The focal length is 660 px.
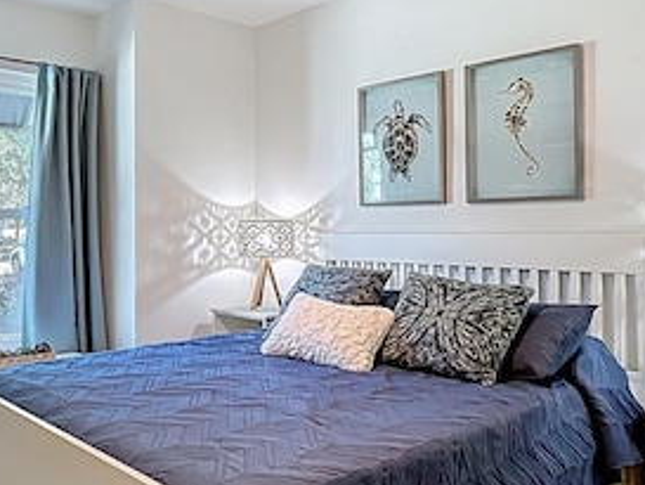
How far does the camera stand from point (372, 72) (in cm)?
386

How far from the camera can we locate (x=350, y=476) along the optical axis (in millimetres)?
1548

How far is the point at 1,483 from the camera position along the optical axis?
1.95 metres

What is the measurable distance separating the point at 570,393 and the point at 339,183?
1.95 metres

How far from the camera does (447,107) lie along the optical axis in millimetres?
3538

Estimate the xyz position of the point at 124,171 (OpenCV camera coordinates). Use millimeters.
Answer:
(-1234, -436, 3884)

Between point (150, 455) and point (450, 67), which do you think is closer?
point (150, 455)

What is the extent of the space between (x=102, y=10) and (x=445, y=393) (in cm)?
312

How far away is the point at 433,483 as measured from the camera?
5.76 feet

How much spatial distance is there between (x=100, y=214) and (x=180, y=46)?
3.85ft

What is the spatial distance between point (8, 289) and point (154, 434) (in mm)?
2519

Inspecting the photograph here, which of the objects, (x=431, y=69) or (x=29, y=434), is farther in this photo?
(x=431, y=69)

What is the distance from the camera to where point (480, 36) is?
3424 millimetres

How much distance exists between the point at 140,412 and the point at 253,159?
2.81m

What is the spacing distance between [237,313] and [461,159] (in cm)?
154

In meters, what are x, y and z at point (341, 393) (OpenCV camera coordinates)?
(0.04, 0.51, 2.28)

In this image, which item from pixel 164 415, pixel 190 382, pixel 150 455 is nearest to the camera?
pixel 150 455

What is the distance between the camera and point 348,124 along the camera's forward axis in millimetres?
3982

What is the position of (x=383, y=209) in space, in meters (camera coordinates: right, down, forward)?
(0.31, -0.19, 3.82)

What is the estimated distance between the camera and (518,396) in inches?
91.4

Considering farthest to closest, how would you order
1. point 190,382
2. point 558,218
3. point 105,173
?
point 105,173, point 558,218, point 190,382

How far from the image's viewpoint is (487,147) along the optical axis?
3.39 m
